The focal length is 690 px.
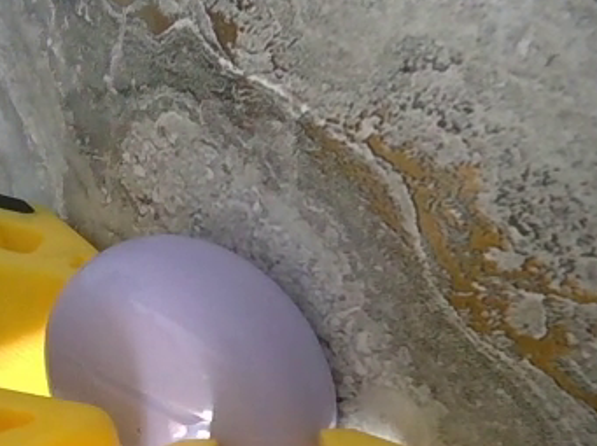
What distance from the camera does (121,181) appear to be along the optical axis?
12.4 centimetres

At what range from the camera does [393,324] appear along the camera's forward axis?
0.306ft

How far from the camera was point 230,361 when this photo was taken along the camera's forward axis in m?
0.092

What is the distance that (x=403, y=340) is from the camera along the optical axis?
0.304 feet

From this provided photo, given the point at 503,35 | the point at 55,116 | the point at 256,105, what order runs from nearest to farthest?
the point at 503,35
the point at 256,105
the point at 55,116

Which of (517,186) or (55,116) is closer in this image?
(517,186)

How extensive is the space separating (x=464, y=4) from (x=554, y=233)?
0.087 ft

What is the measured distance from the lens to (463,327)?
8.6 centimetres

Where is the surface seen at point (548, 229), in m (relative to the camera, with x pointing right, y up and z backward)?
(0.027, -0.001, -0.075)

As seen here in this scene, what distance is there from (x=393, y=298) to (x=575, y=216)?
0.027m

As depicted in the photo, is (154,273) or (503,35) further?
(154,273)

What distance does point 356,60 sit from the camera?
0.084m

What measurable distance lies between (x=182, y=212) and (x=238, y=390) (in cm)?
3.6

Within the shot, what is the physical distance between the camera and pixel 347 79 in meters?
0.086

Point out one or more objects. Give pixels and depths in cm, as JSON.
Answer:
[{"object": "lilac charging case", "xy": [191, 371], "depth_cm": 9.3}]

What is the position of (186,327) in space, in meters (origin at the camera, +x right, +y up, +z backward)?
(-0.015, -0.014, -0.093)

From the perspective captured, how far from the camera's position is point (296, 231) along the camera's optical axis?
0.099 metres

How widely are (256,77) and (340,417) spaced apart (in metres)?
0.052
